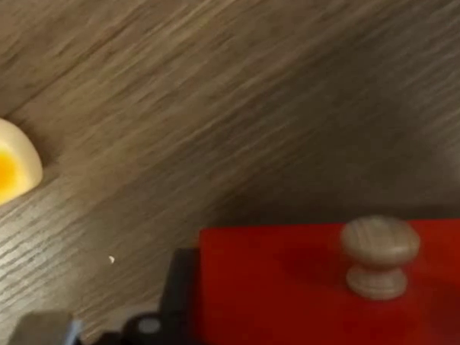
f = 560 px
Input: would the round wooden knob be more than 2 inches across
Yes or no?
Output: No.
